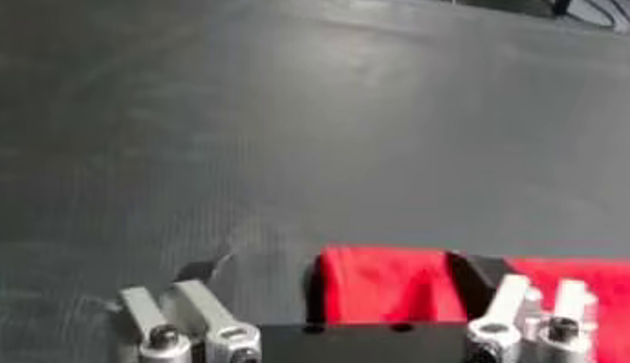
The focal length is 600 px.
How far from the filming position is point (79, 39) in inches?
11.94

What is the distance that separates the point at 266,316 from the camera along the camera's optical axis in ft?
0.703

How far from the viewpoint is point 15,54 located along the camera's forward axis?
11.24 inches

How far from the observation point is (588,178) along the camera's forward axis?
30.5 centimetres

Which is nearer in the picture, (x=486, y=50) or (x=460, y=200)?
(x=460, y=200)

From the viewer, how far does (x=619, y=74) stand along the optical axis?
15.33 inches

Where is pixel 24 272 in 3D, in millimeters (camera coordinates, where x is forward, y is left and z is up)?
(208, 98, -30)

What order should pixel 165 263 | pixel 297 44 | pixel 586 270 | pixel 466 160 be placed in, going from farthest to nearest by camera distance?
pixel 297 44 → pixel 466 160 → pixel 586 270 → pixel 165 263

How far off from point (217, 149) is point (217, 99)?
35 millimetres

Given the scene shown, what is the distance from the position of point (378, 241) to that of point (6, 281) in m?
0.136

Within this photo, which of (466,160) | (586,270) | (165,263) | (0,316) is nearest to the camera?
(0,316)

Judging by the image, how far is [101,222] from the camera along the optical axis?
8.98 inches

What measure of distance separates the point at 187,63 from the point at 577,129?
21.8cm

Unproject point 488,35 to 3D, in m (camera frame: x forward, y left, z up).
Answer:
(0.391, -0.115, 0.097)

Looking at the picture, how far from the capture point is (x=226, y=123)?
28.0cm

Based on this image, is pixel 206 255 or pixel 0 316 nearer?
pixel 0 316

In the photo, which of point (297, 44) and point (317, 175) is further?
point (297, 44)

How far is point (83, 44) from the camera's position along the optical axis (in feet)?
0.984

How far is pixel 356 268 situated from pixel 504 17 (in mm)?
266

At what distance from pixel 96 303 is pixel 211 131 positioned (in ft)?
0.321

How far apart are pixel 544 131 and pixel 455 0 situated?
6.294 ft

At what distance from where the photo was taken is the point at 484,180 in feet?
0.945

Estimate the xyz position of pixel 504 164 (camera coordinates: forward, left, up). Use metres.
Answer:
(0.300, -0.095, 0.009)
